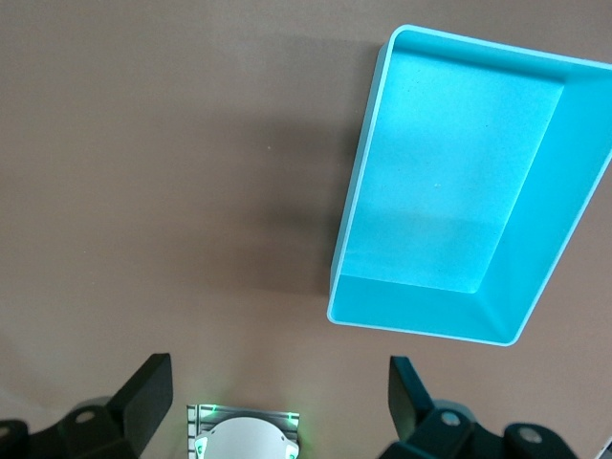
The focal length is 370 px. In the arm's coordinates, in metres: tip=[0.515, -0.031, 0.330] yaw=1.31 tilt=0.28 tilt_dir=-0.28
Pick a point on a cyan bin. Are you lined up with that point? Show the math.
Cyan bin: pixel (535, 201)
Where the gripper would land: (298, 176)
Error right in the image ≈ 0.289 m
Error up in the image ≈ -0.023 m
Image right, in the arm's axes = (cos(yaw), sin(yaw)) = (cos(1.31), sin(1.31)) = (0.258, 0.966)
Image up, in the arm's axes = (-sin(yaw), cos(yaw)) = (-0.966, 0.258)
Move = error right × image right + error up × image up = 0.289 × (0.258, 0.966) + (-0.023) × (-0.966, 0.258) = (0.097, 0.273) m
New position = tip + move = (0.515, -0.031) + (0.097, 0.273) = (0.612, 0.242) m
Length of the move = √(0.097² + 0.273²) = 0.290 m
Lined up (within 0.02 m)? 0.290 ≥ 0.02, so no
